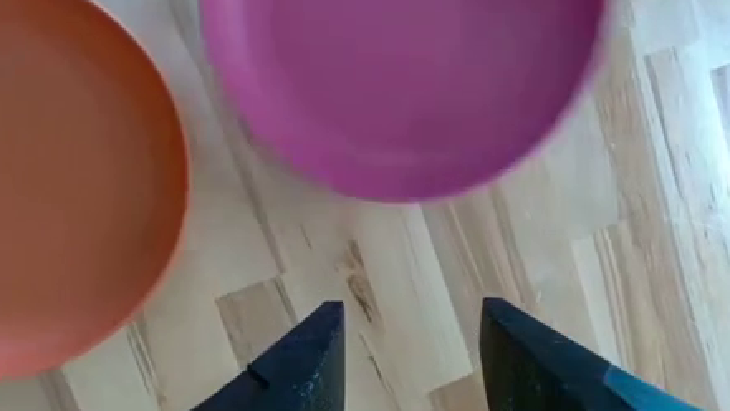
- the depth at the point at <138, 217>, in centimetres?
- Close to 29.0 cm.
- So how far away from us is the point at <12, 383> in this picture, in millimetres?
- The depth is 283 mm.
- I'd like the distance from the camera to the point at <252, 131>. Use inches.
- Its depth is about 12.1 in.
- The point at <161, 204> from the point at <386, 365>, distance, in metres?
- Estimated: 0.162 m.
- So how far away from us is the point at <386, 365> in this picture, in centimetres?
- Looks like 32.6 cm.
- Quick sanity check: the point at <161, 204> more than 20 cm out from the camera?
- Yes.
